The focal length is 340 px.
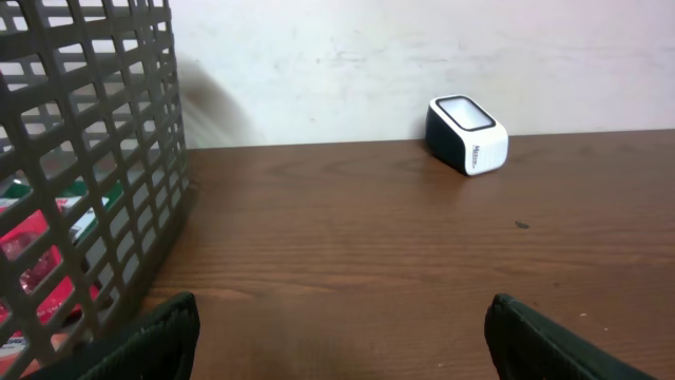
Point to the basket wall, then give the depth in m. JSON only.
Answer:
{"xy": [95, 158], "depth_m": 0.215}

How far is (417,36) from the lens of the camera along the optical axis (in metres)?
0.55

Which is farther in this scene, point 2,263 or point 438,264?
point 438,264

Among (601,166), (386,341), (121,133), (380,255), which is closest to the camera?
(121,133)

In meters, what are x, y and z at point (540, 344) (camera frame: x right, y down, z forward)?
(0.041, 0.032, 0.070)

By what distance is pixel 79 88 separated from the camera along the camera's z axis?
0.20 m

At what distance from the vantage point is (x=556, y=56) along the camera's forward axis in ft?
1.93

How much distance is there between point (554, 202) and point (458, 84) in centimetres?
25.8

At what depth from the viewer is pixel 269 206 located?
0.44 meters

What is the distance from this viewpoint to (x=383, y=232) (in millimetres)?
396

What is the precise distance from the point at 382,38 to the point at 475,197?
29.1cm

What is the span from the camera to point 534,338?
0.239 ft

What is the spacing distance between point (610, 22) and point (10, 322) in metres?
0.81

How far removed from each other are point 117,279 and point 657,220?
58.4cm

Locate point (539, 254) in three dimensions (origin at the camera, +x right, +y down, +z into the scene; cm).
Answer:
(21.2, 6.9, 36.3)

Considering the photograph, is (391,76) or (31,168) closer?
(31,168)

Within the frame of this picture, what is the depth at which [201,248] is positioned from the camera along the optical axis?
14.61 inches

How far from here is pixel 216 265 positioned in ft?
1.14

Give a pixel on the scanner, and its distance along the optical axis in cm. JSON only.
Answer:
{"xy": [467, 134], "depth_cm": 49.2}
